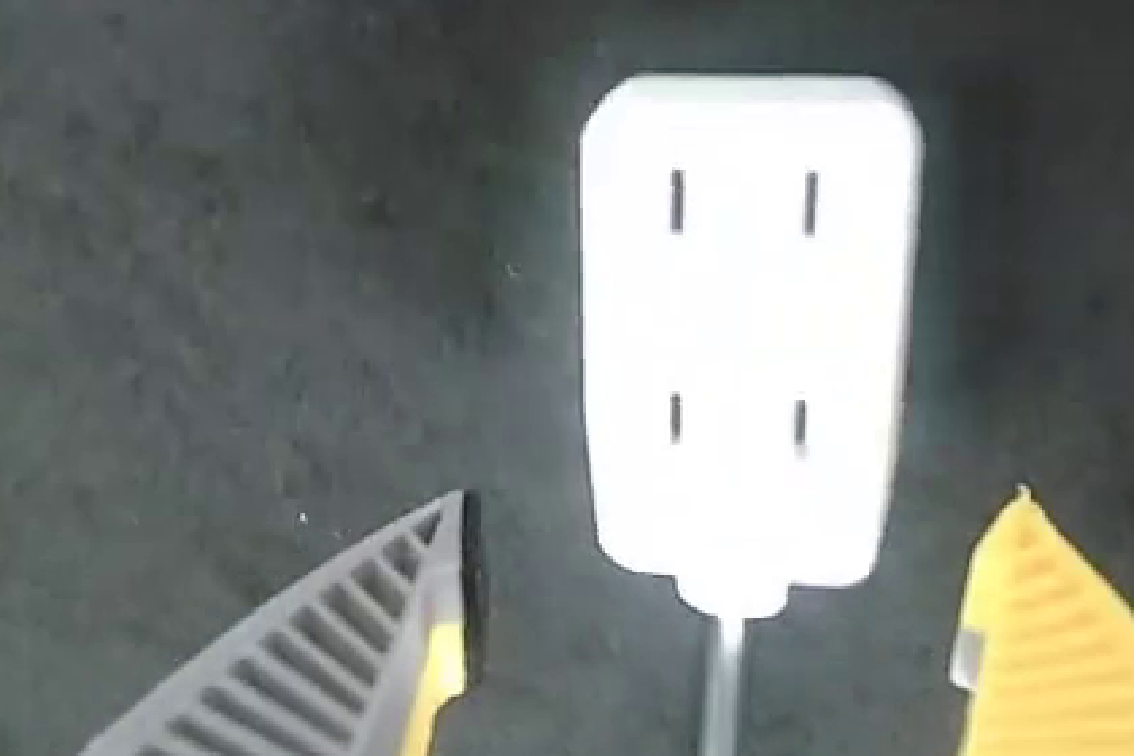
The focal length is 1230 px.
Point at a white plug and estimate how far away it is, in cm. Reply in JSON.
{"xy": [743, 198], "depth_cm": 10.8}
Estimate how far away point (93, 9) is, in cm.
13.4
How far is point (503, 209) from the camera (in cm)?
13.5
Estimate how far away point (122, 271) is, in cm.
14.4
